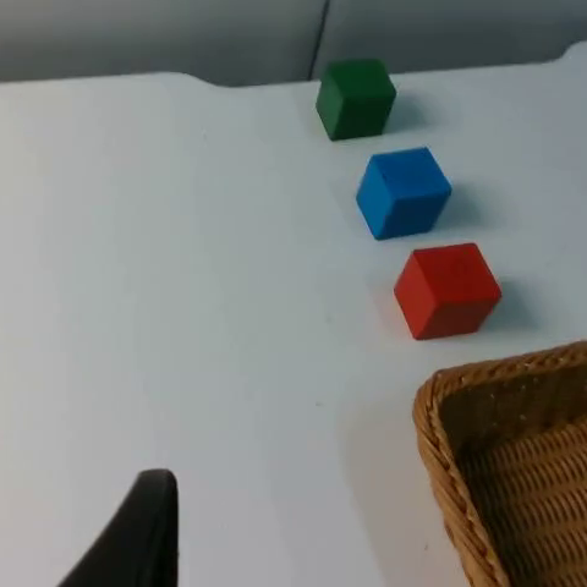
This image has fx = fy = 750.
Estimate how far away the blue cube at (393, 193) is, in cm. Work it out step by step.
Physical size ≈ 7.8 cm
Endpoints: (357, 200), (450, 184)
Apparent size = sqrt((450 - 357)^2 + (200 - 184)^2) = 94 px
Depth = focal length * physical size / apparent size = 750 * 7.8 / 94 = 62.2 cm
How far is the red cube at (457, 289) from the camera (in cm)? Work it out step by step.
Physical size ≈ 7.3 cm
Endpoints: (396, 298), (497, 284)
Apparent size = sqrt((497 - 396)^2 + (298 - 284)^2) = 102 px
Depth = focal length * physical size / apparent size = 750 * 7.3 / 102 = 53.7 cm
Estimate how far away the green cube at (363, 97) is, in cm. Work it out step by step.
Physical size ≈ 7.4 cm
Endpoints: (317, 103), (395, 94)
Apparent size = sqrt((395 - 317)^2 + (103 - 94)^2) = 79 px
Depth = focal length * physical size / apparent size = 750 * 7.4 / 79 = 70.3 cm
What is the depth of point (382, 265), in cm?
60.1
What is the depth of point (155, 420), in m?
0.509
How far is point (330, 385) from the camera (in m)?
0.533
